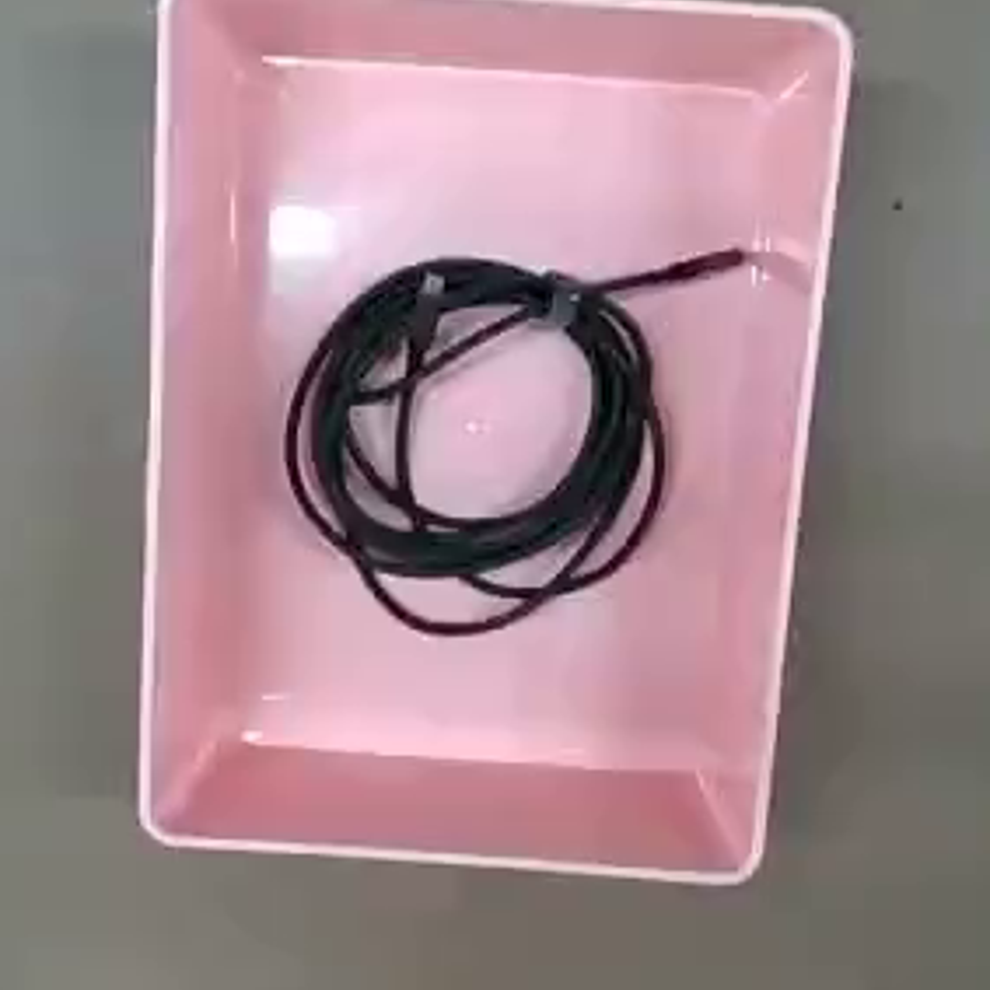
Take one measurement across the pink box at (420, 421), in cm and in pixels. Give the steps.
Actual span ≈ 24.3 cm
Edges: (151, 402), (807, 449)
Apparent span = sqrt((807 - 151)^2 + (449 - 402)^2) = 658 px
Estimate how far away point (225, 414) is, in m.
0.575
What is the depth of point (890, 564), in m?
0.601
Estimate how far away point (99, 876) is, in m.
0.632
